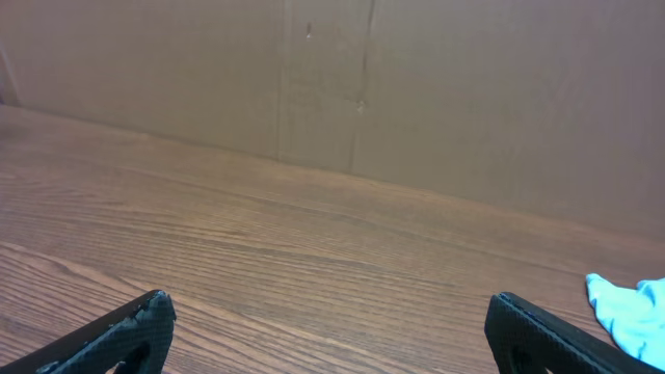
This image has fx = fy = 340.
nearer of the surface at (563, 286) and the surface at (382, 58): the surface at (563, 286)
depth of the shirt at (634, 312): 36.8 cm
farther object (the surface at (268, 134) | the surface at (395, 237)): the surface at (268, 134)
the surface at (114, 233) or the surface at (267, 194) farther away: the surface at (267, 194)
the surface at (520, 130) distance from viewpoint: 53.8 cm
